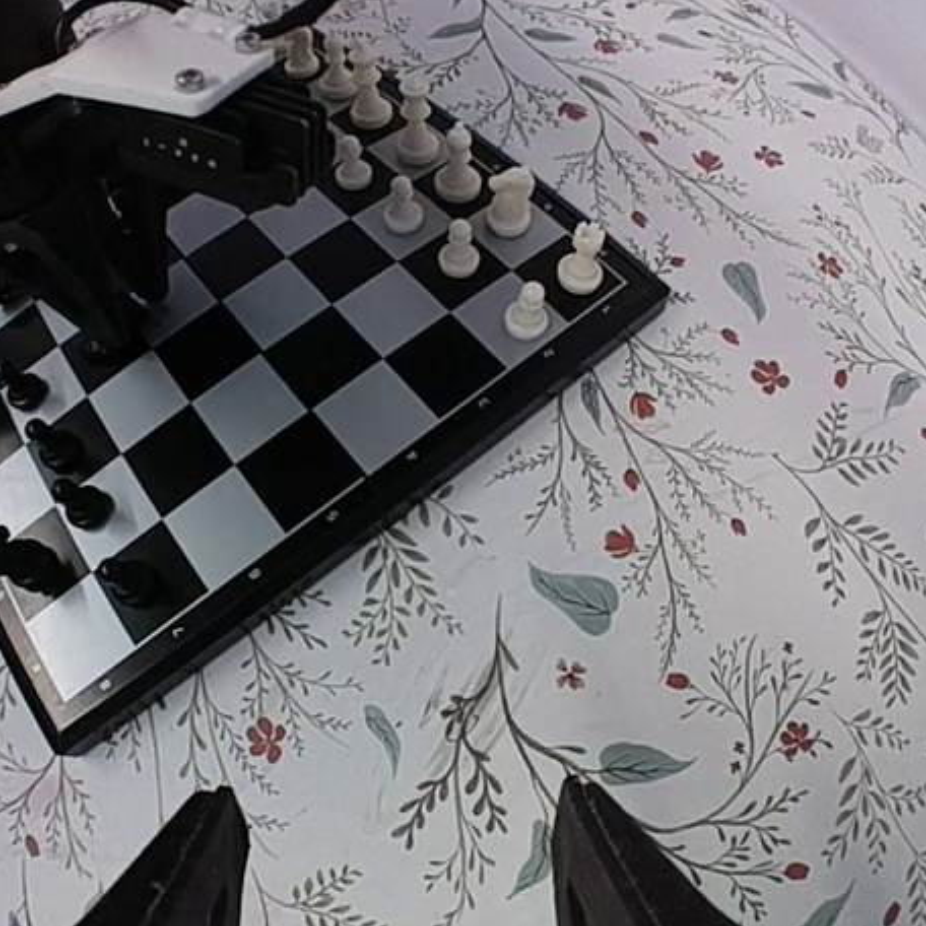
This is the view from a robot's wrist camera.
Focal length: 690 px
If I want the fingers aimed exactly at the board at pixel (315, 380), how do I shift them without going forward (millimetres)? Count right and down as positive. -25, -10
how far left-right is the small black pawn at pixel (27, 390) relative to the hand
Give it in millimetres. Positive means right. -142
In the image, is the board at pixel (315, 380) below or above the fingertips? above
